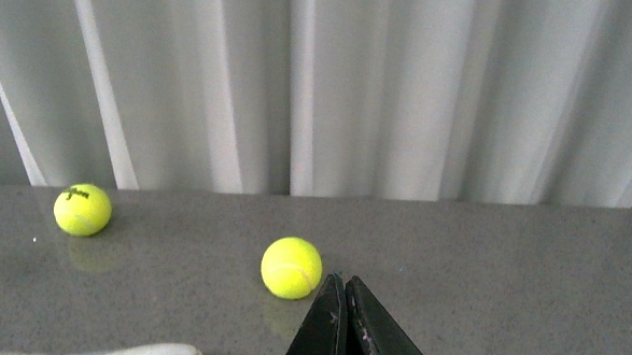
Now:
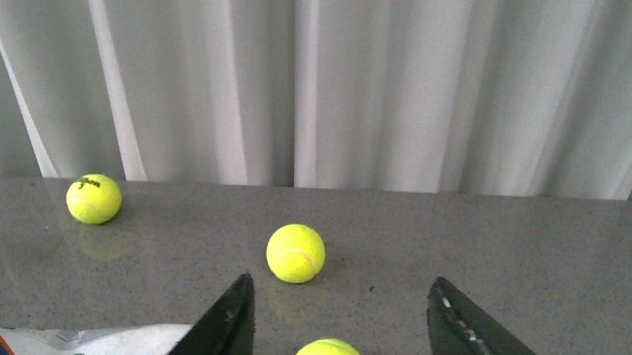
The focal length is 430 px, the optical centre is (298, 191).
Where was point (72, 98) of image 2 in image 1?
[61, 104]
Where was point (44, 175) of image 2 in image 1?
[33, 184]
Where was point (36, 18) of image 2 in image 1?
[21, 22]
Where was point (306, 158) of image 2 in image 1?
[302, 166]
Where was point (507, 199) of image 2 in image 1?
[509, 207]
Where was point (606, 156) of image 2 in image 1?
[610, 163]
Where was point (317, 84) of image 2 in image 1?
[313, 90]
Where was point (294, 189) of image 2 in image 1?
[290, 198]
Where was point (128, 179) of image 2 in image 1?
[119, 187]
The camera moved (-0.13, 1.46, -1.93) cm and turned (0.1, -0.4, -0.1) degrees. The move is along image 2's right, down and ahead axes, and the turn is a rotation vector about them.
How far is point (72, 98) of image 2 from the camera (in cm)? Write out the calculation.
In image 1: (61, 104)
Lens distortion: small
Corrected for the turn = (61, 104) rotated by (-0.1, 0.4, 0.1) degrees = (65, 105)
Disparity in x = 65 − 72 = -7 px, too small to triangulate
Depth by eye ≈ 66.5 cm
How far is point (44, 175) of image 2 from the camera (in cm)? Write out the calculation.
In image 1: (33, 184)
Lens distortion: small
Corrected for the turn = (33, 184) rotated by (-0.1, 0.4, 0.1) degrees = (37, 184)
Disparity in y = 184 − 175 = 9 px, too small to triangulate
Depth by eye ≈ 72.5 cm
